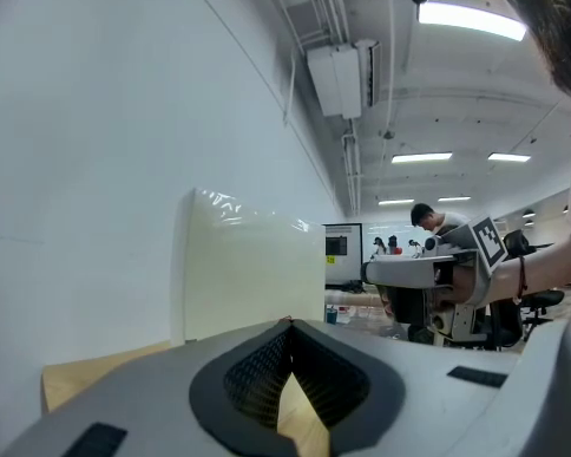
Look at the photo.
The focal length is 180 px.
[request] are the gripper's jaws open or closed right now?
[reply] looks closed at the tips
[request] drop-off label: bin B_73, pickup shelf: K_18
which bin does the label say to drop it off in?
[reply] it should go in bin B_73.
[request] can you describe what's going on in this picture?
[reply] the camera looks out over a gripper with black textured fingers, next to a white wall with a glossy cream panel by it. off to the right an arm is holding another device with a black and white square marker on it, and a person with dark hair is further back. it's a big white room with ceiling lights and exposed pipes.
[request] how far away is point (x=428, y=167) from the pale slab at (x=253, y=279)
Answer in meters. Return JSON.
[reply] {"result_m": 4.95}
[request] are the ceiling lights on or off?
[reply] the ceiling lights are on.
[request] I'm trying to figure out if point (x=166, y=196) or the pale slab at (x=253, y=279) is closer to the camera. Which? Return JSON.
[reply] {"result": "pale slab at (x=253, y=279)"}
